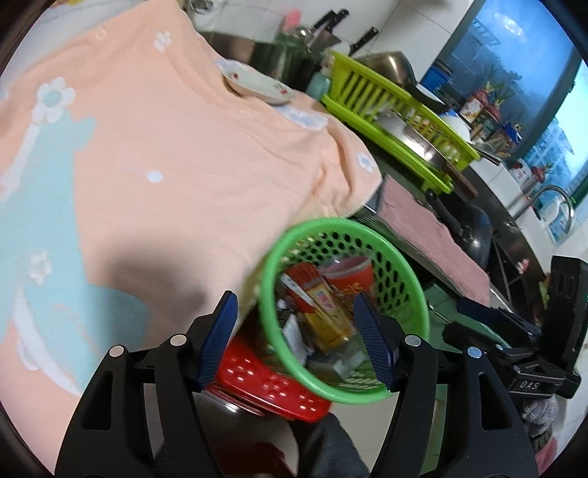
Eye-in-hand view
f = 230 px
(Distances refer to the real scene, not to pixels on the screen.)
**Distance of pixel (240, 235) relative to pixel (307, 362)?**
About 24.4cm.

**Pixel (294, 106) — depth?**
Around 46.7cm.

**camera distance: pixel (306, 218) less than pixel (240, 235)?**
no

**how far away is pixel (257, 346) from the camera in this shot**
It's roughly 40.1cm from the lens.

